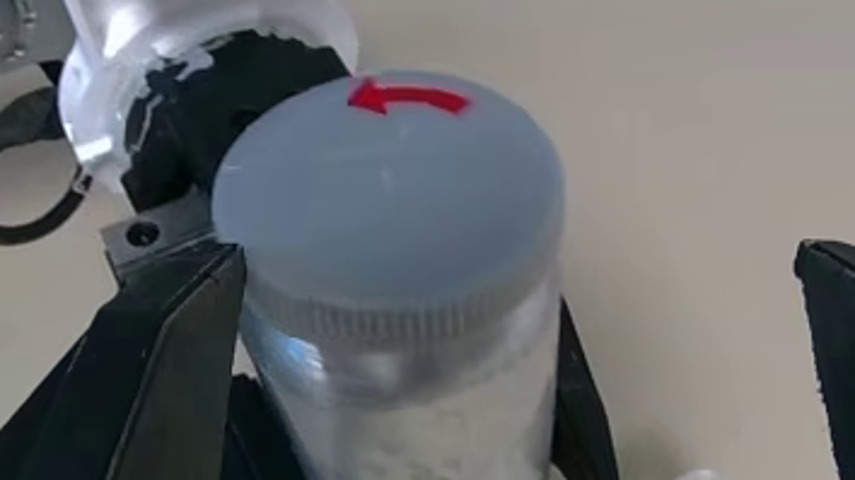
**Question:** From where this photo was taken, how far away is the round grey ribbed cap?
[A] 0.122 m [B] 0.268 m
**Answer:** A

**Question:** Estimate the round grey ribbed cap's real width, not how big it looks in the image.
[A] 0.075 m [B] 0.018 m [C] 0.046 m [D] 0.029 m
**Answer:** C

